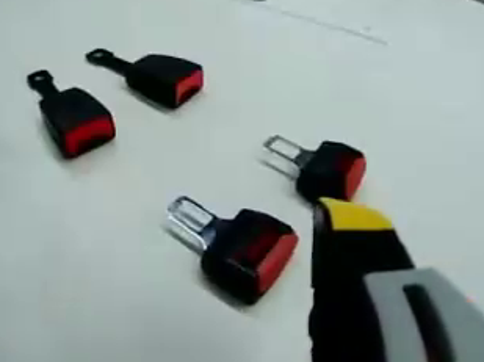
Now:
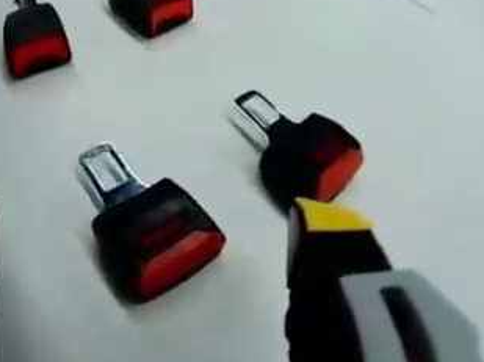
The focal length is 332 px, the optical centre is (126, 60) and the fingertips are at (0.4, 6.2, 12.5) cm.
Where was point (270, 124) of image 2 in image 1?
[295, 157]
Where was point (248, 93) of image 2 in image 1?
[272, 138]
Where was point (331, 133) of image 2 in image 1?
[341, 153]
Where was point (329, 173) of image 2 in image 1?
[349, 178]
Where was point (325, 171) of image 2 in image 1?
[347, 178]
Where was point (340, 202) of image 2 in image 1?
[362, 203]
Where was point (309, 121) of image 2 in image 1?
[322, 147]
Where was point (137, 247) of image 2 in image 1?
[246, 260]
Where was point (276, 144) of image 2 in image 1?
[303, 171]
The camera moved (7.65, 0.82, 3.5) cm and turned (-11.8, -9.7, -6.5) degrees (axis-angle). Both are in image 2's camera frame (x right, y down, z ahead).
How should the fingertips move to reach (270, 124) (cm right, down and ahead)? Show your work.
In image 1: (295, 157)
Lens distortion: too large to triangulate
Depth by eye: about 17.7 cm
Right of the camera: about 8.3 cm
Down from the camera: about 3.7 cm
Offset = (right, down, depth) - fingertips = (8.3, 3.7, 17.7) - (0.4, 6.2, 12.5) = (7.9, -2.5, 5.2) cm
Would closing now pinch that exact spot? no
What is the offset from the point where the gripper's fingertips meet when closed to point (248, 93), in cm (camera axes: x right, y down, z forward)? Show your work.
In image 1: (272, 138)
Lens distortion: too large to triangulate
Depth by eye: about 20.4 cm
Right of the camera: about 7.9 cm
Down from the camera: about 2.1 cm
Offset = (right, down, depth) - fingertips = (7.9, 2.1, 20.4) - (0.4, 6.2, 12.5) = (7.5, -4.1, 7.9) cm
Would closing now pinch that exact spot? no
